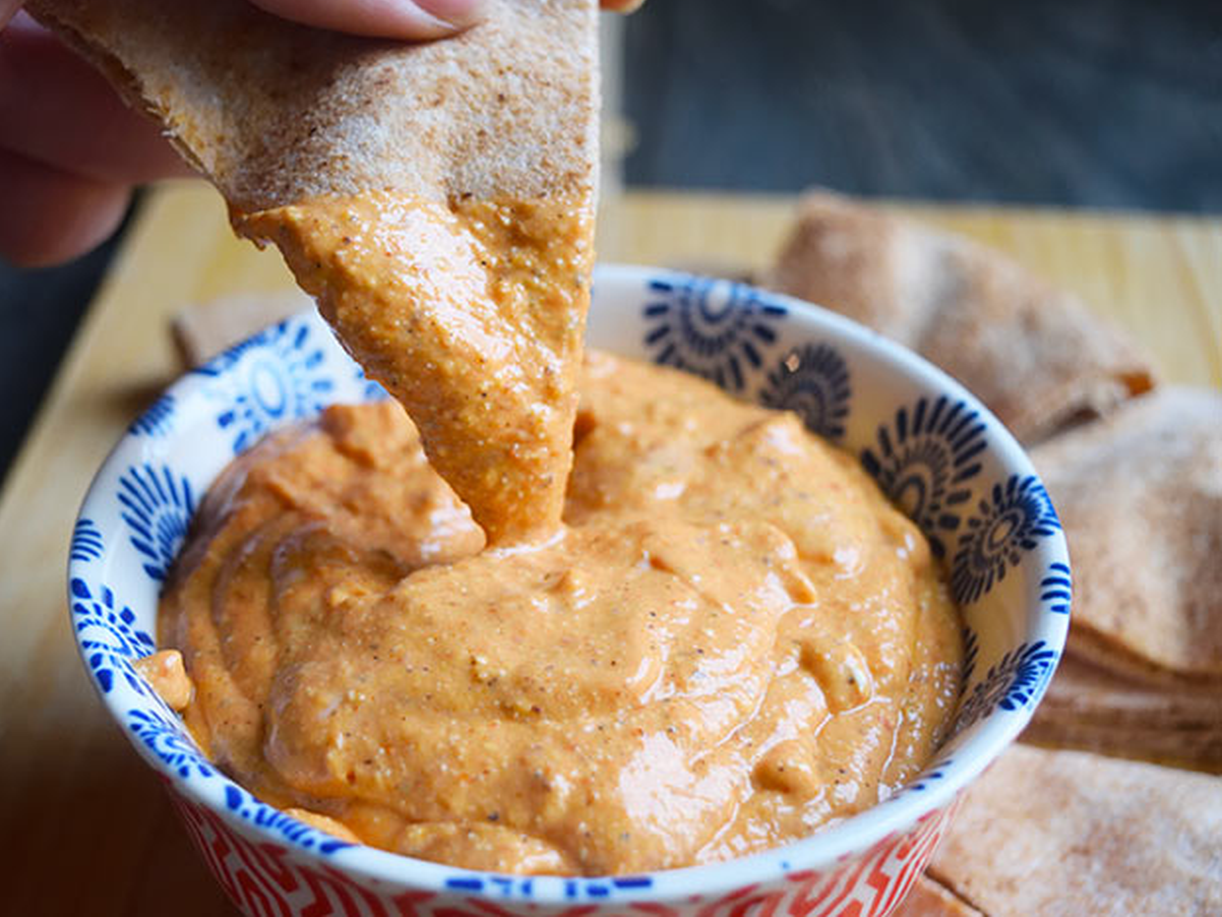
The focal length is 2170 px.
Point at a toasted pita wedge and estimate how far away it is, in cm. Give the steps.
Pixel: (963, 313)
Opposite edges: (794, 231), (1128, 396)
Size in pixels = √((1128 - 794)² + (396 - 231)²) = 373 px
True size ≈ 5.9 cm
Distance = focal length × true size / size in pixels = 2170 × 5.9 / 373 = 34.3 cm
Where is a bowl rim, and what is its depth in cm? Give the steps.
Pixel: (673, 878)
Opposite edges: (170, 784), (1067, 618)
Size in pixels = √((1067 - 170)² + (784 - 618)²) = 912 px
True size ≈ 9.5 cm
Distance = focal length × true size / size in pixels = 2170 × 9.5 / 912 = 22.6 cm
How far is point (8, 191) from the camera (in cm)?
35.0
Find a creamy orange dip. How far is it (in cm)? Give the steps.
Pixel: (567, 644)
Opposite edges: (160, 626), (957, 638)
Size in pixels = √((957 - 160)² + (638 - 626)²) = 797 px
True size ≈ 9.2 cm
Distance = focal length × true size / size in pixels = 2170 × 9.2 / 797 = 25.0 cm
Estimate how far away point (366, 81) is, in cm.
25.8
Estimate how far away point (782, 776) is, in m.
0.238
